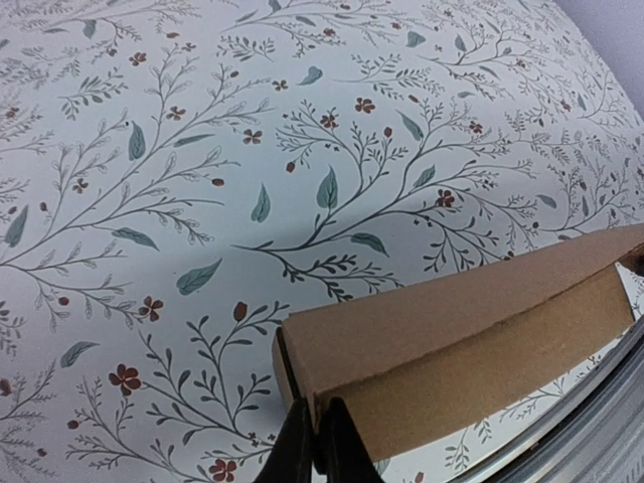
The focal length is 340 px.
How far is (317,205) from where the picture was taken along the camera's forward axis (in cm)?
22.3

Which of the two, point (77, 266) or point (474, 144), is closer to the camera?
point (77, 266)

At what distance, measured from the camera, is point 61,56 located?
23.0 cm

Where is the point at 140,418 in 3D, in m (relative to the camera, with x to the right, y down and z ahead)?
(-0.104, 0.105, 0.162)

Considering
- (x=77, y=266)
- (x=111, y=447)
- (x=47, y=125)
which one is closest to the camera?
(x=111, y=447)

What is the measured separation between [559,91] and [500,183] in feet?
0.71

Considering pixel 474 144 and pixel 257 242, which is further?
pixel 474 144

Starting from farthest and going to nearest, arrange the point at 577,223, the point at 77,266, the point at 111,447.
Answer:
the point at 577,223, the point at 77,266, the point at 111,447

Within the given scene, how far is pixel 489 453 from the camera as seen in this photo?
18.7 centimetres

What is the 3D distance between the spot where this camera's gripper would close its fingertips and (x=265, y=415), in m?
0.10

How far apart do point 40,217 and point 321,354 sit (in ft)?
0.72

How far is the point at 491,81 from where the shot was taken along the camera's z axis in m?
0.30

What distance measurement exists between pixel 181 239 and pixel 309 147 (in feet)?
0.35

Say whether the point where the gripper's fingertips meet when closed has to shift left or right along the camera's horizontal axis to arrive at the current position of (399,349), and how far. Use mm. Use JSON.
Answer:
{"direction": "right", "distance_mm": 24}

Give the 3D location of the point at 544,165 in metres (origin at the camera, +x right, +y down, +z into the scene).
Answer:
(0.218, -0.069, 0.278)

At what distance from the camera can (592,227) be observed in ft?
0.88

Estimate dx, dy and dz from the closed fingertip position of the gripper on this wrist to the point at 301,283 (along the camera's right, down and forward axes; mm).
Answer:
(-11, -25, 112)

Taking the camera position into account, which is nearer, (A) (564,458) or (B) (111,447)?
(B) (111,447)

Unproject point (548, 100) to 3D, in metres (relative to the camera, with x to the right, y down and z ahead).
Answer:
(0.269, -0.159, 0.318)

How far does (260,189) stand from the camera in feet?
0.72

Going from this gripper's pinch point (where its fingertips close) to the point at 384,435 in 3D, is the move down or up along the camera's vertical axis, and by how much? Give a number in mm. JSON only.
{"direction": "down", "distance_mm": 18}

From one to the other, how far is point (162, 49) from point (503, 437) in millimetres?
409

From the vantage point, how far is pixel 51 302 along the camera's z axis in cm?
17.1

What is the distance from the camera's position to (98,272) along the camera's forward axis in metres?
0.18

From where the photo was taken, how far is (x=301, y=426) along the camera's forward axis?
0.08m

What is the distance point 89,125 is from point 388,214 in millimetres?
235

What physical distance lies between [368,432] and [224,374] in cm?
10.4
